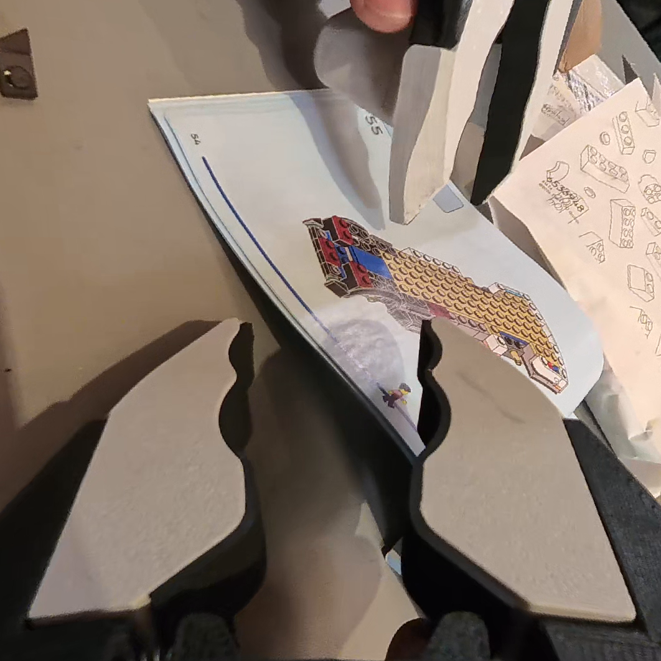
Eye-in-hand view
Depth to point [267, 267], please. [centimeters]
About 15.9 centimetres.
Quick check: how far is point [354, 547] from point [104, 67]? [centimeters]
About 16.5 centimetres.
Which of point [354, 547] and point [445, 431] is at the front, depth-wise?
Point [445, 431].
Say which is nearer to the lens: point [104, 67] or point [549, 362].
Point [104, 67].
